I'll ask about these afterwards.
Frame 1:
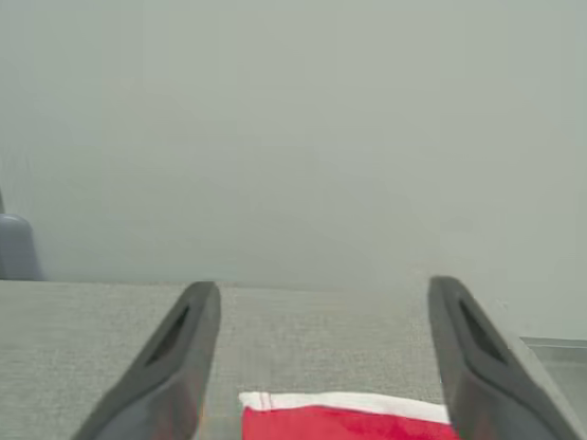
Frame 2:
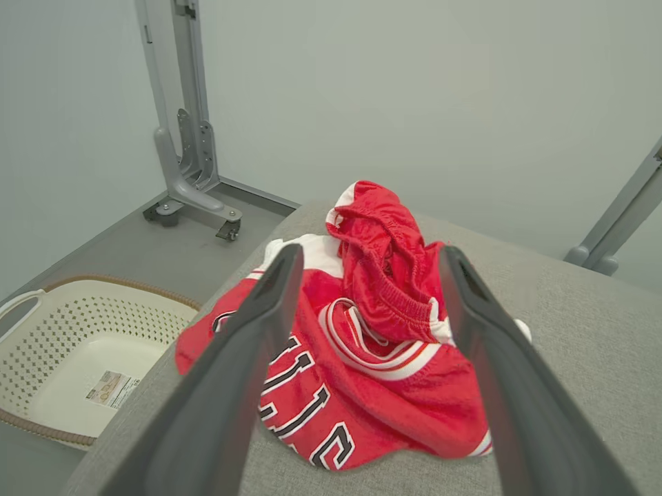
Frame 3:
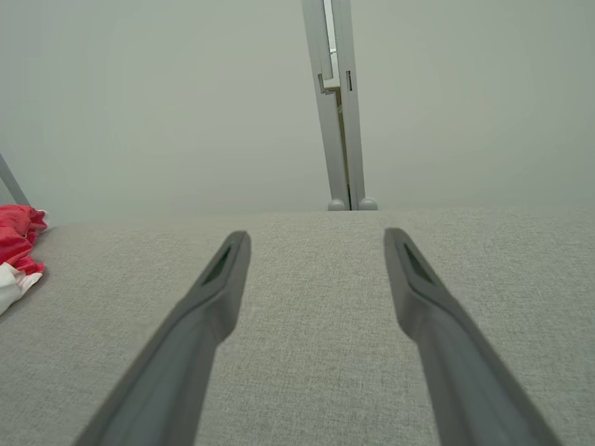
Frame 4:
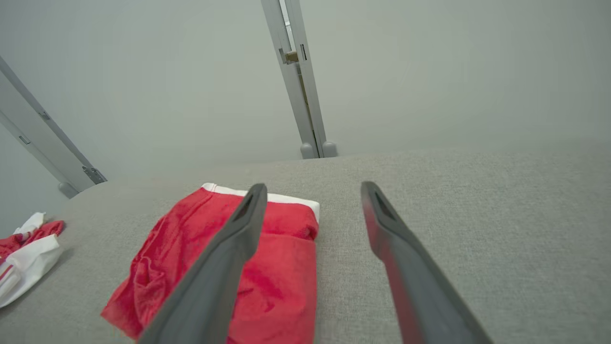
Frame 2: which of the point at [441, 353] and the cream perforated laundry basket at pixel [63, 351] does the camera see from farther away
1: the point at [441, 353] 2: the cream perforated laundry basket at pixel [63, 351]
2
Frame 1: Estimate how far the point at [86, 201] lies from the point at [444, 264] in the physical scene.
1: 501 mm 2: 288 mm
1
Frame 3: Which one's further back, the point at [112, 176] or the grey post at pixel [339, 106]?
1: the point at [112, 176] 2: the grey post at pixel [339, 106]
1
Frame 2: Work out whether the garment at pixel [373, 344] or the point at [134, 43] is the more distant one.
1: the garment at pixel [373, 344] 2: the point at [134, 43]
2
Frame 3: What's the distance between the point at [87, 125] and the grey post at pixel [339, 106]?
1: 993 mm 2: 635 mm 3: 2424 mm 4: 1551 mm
2
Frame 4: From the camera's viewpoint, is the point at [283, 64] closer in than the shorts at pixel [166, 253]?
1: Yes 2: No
2
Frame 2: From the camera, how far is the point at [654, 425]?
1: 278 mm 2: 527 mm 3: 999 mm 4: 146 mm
1
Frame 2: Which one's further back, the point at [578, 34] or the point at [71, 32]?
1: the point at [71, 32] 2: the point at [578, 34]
1
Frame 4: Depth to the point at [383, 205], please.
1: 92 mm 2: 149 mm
1
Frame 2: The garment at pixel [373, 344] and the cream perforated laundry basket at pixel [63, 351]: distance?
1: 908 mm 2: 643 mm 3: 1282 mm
2
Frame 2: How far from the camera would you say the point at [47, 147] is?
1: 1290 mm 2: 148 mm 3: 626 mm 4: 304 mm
3
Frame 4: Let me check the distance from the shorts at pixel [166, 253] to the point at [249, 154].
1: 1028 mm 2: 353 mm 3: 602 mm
3
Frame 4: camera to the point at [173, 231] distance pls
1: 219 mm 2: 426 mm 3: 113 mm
1
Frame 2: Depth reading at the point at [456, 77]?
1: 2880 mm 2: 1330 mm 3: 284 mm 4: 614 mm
4
